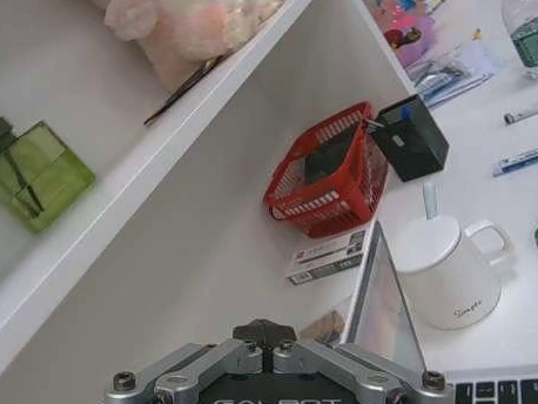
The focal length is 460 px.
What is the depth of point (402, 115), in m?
0.688
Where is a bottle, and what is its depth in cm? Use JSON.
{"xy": [531, 24], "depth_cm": 67.7}
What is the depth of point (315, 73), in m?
0.842
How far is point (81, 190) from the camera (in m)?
0.530
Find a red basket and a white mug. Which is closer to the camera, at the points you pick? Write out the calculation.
Red basket: pixel (324, 208), depth ≈ 72.5 cm
White mug: pixel (450, 280), depth ≈ 44.5 cm
Compare the depths: 44.5 < 72.5
Closer: white mug
